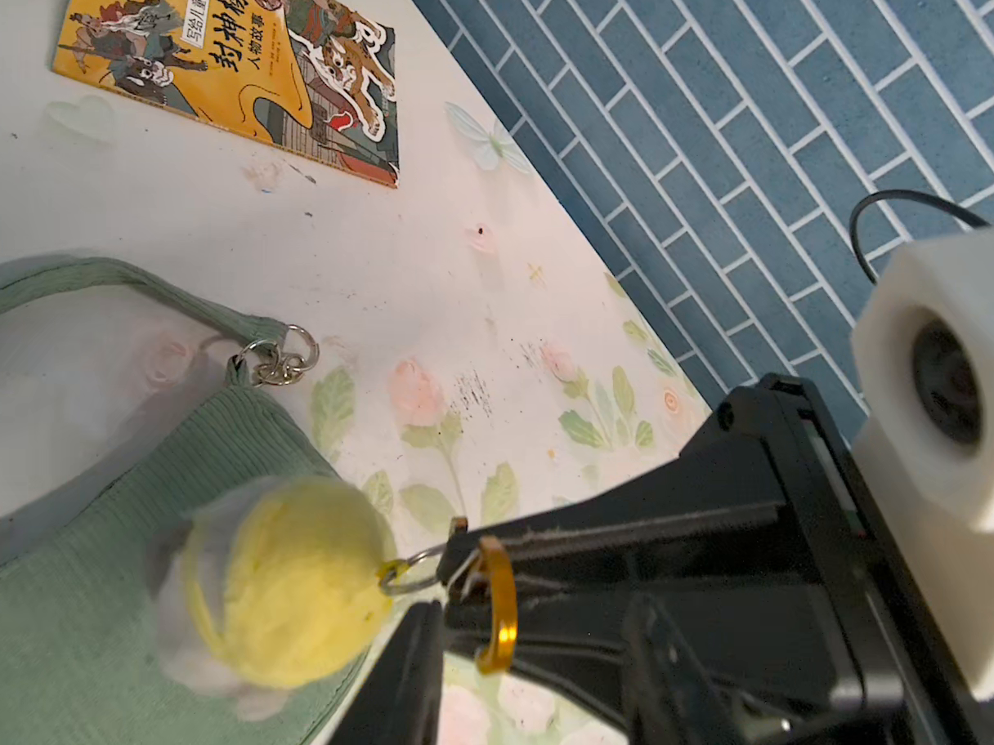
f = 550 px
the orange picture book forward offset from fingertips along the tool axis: 0.368m
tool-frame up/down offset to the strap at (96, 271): down by 0.033m
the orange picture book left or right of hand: left
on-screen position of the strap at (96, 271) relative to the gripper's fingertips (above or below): above
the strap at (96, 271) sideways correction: left by 0.232m
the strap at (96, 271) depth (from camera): 0.292m
